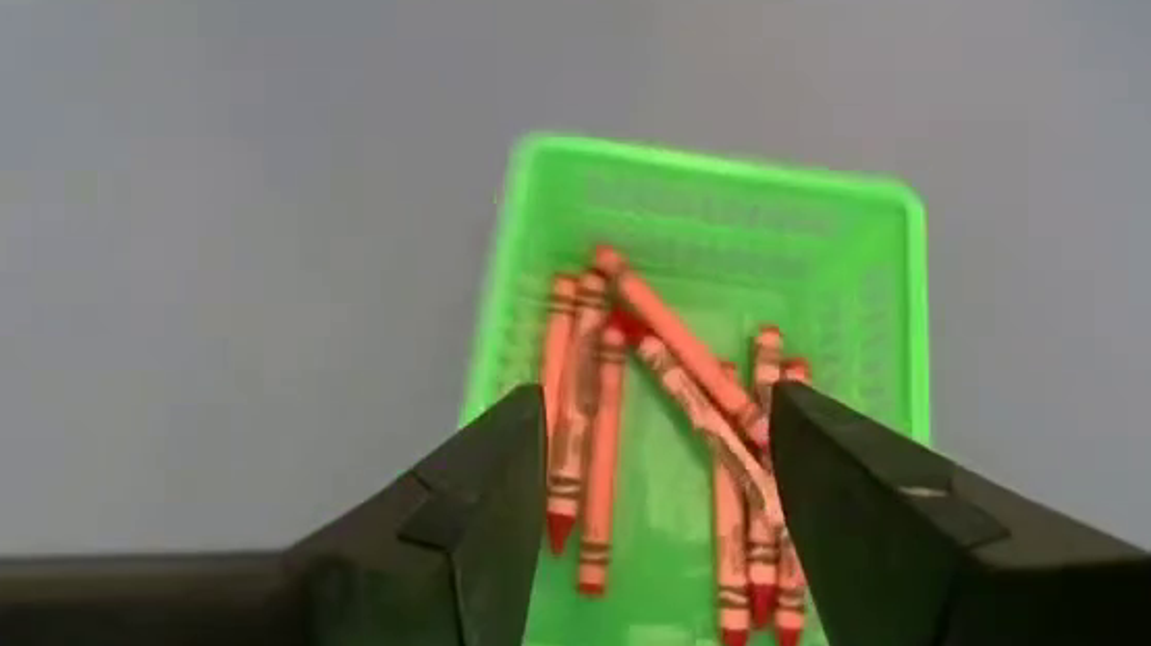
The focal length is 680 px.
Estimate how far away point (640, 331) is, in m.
0.21
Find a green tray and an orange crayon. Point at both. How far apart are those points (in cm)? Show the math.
Green tray: pixel (765, 241), depth ≈ 21.2 cm
Orange crayon: pixel (599, 501), depth ≈ 19.8 cm
Offset across the image ≈ 9.3 cm
Depth offset = 21.2 - 19.8 = 1.4 cm
Distance = √(offset across the image² + depth offset²) = √(9.3² + 1.4²) = 9.4 cm
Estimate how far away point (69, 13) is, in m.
0.26
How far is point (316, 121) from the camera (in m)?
0.25
